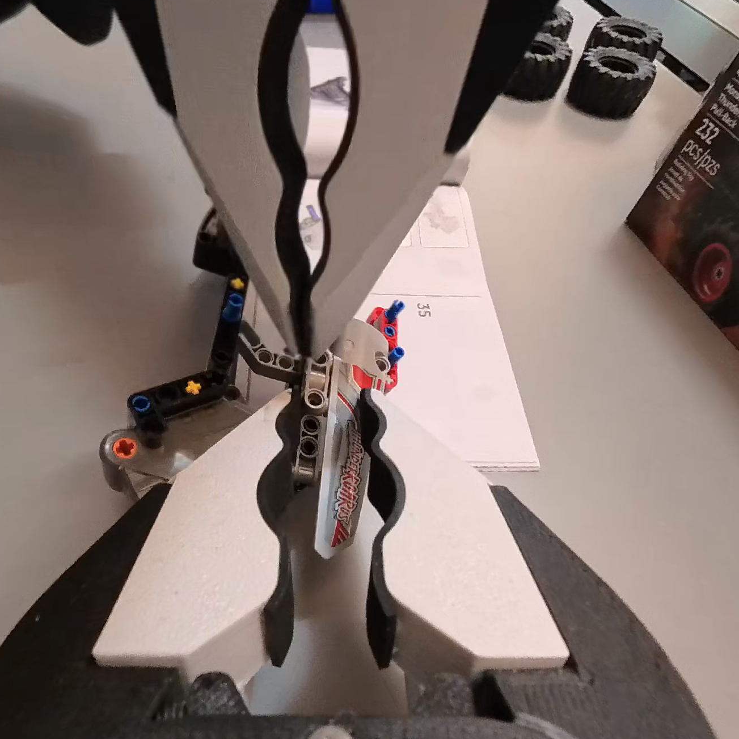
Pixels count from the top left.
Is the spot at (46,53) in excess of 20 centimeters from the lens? Yes
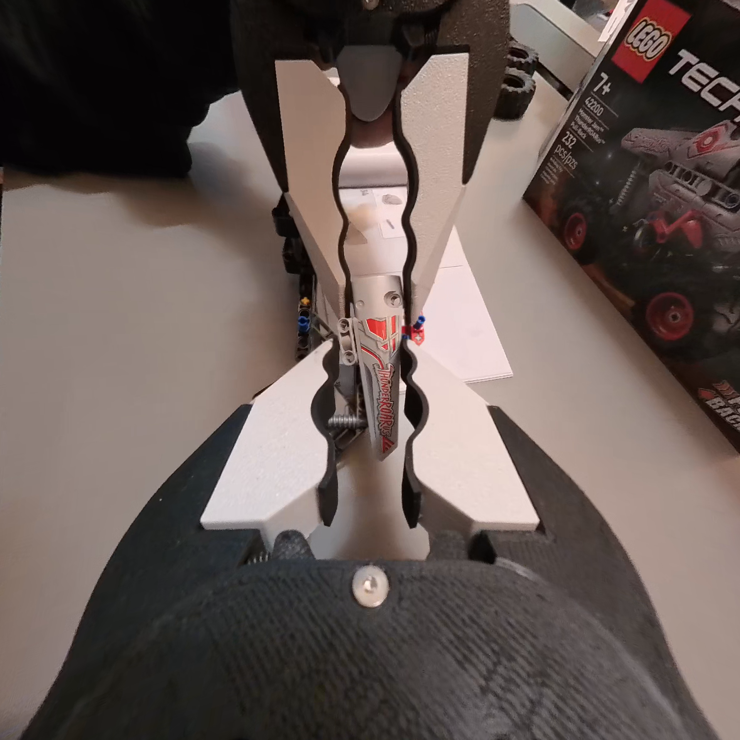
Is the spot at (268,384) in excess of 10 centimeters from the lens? Yes
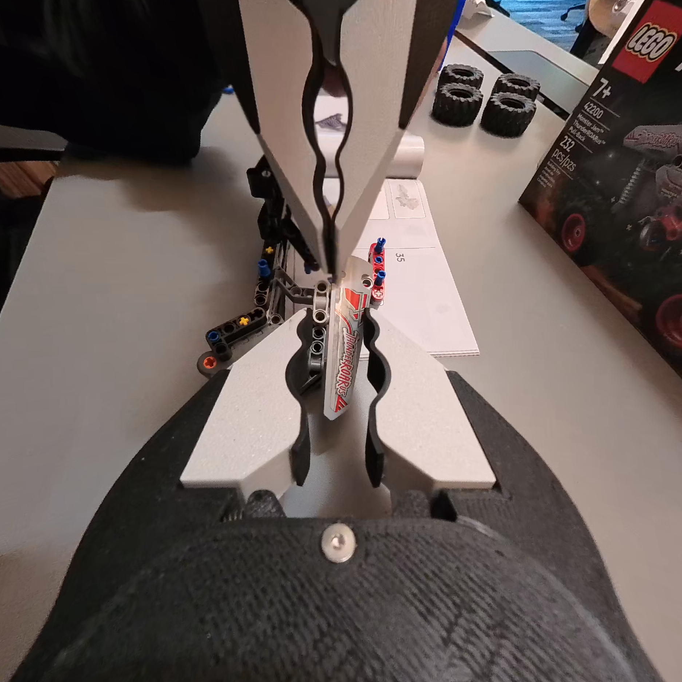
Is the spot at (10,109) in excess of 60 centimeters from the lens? No
